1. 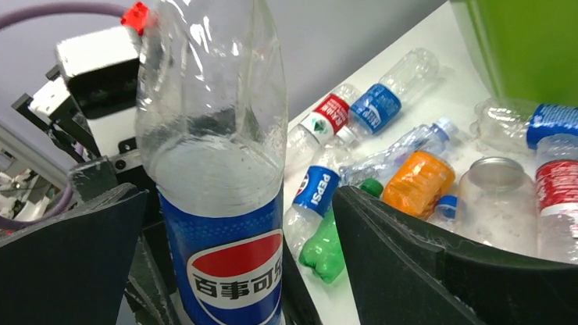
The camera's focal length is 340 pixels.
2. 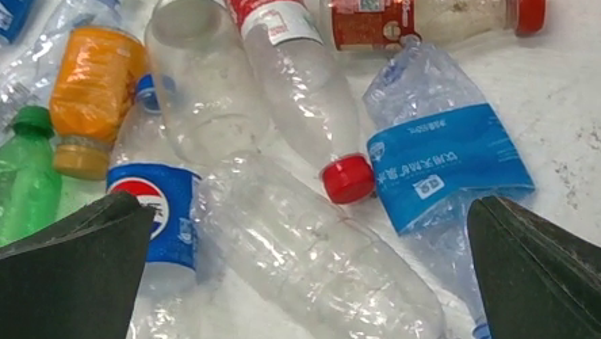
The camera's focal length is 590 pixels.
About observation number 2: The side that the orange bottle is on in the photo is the left.
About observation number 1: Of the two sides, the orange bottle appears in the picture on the right.
